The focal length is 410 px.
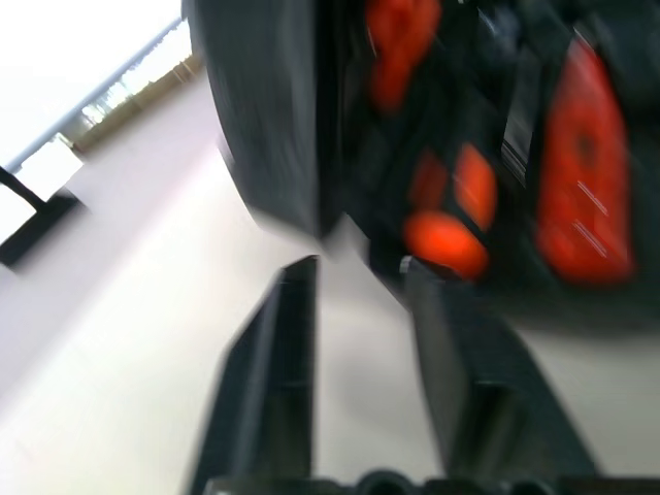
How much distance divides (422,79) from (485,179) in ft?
0.126

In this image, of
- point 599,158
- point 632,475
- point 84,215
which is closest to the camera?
point 632,475

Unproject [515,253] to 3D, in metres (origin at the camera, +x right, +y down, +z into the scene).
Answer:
(0.052, 0.001, 0.114)

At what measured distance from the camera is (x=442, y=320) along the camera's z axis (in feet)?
0.240

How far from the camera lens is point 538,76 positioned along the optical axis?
12.7cm

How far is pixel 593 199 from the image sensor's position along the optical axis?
10.5cm

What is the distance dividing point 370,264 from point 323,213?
0.076 feet

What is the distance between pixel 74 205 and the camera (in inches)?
17.01

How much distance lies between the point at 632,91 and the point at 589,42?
0.088ft

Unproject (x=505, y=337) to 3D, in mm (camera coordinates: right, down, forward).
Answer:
(30, 15, 69)

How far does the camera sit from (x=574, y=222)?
10.6 cm

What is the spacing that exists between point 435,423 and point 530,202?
2.81 inches

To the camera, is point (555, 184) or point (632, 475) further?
point (555, 184)

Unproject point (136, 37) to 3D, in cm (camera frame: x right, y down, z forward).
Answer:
(-42.6, -46.9, 89.2)

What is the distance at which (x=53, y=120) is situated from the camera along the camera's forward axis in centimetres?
77.8

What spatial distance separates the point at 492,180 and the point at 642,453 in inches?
2.94

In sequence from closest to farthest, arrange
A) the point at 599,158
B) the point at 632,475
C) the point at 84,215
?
the point at 632,475 < the point at 599,158 < the point at 84,215

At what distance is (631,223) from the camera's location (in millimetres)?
101

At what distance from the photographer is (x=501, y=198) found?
119 mm

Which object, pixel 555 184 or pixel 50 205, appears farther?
pixel 50 205

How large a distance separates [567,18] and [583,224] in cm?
9.1

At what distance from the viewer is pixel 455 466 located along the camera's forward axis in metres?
0.072
